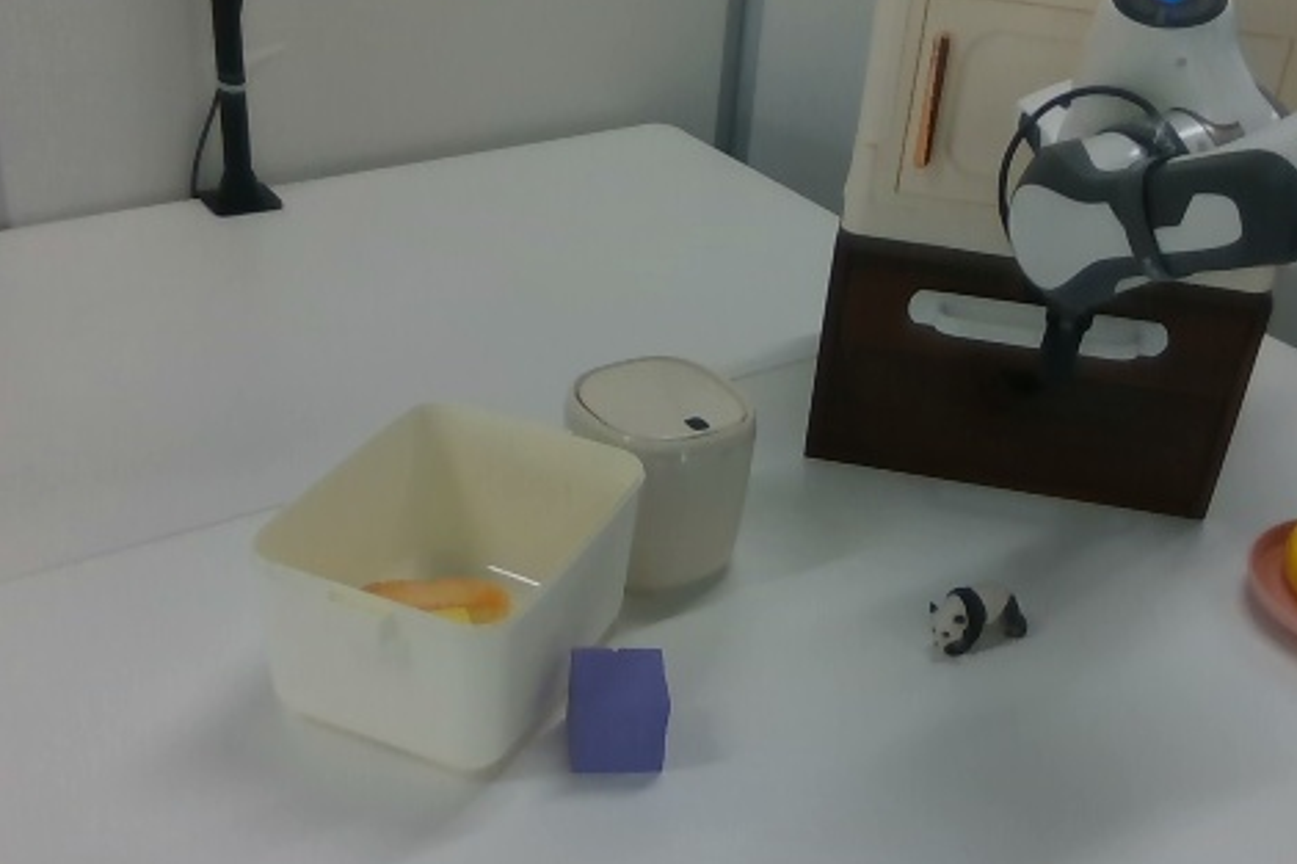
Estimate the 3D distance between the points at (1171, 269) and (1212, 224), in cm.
4.9
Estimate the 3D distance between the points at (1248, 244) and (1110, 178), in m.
0.112
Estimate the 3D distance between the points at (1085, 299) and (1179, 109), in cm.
13.2
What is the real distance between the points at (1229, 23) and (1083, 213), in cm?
16.2
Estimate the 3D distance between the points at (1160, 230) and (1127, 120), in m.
0.172
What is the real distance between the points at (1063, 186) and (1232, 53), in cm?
14.0
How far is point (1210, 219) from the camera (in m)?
0.879
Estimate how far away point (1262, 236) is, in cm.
85.3
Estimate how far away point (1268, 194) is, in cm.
84.1
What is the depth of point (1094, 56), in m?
1.048
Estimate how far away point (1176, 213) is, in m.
0.900
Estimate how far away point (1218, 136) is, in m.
1.002
